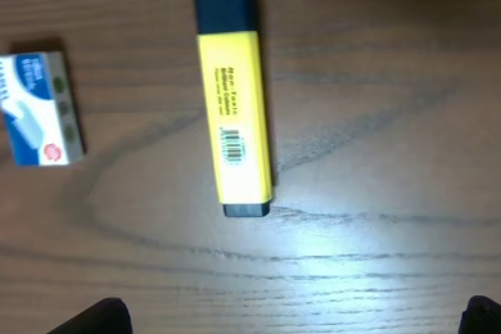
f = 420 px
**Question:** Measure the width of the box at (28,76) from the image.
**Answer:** 3.1 centimetres

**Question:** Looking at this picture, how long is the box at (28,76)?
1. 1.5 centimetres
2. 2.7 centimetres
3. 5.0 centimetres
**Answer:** 3.

